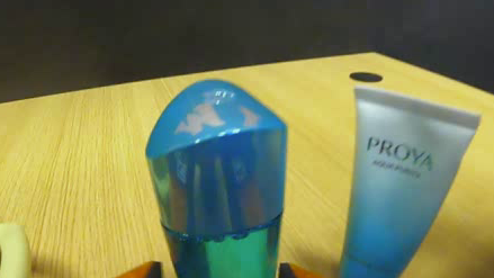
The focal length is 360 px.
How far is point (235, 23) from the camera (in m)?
0.537
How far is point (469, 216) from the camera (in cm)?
21.1
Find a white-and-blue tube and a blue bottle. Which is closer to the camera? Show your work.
White-and-blue tube: pixel (403, 187), depth ≈ 12.2 cm
Blue bottle: pixel (216, 208), depth ≈ 9.3 cm
Depths: 9.3 < 12.2
Closer to the camera: blue bottle
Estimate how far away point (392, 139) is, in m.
0.123
